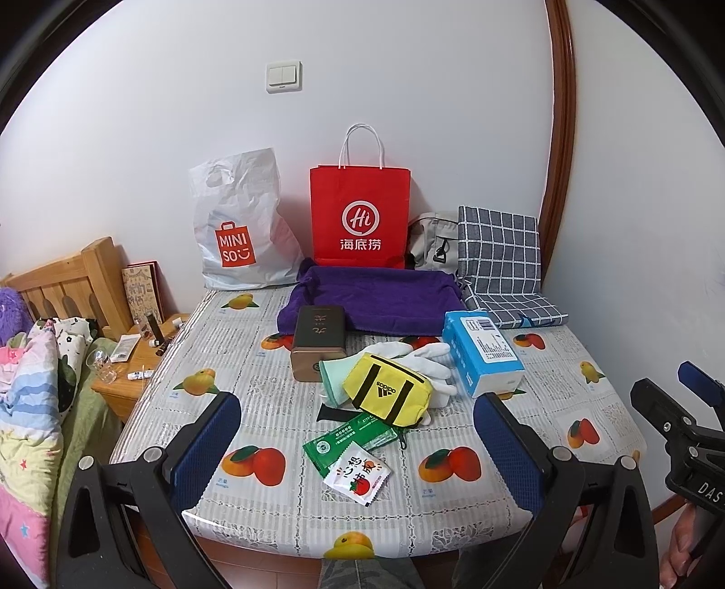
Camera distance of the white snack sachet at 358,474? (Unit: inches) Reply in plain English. Close to 11in.
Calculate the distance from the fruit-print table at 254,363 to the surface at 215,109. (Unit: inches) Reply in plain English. 26in
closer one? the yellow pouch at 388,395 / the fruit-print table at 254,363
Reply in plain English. The yellow pouch is closer.
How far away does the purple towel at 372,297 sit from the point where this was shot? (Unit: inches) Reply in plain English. 24in, roughly.
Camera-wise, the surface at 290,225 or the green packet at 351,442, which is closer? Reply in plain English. The green packet at 351,442.
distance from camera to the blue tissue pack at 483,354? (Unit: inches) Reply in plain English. Depth: 16in.
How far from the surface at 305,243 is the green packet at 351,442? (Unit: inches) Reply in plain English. I get 23in.
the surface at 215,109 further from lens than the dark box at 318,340 Yes
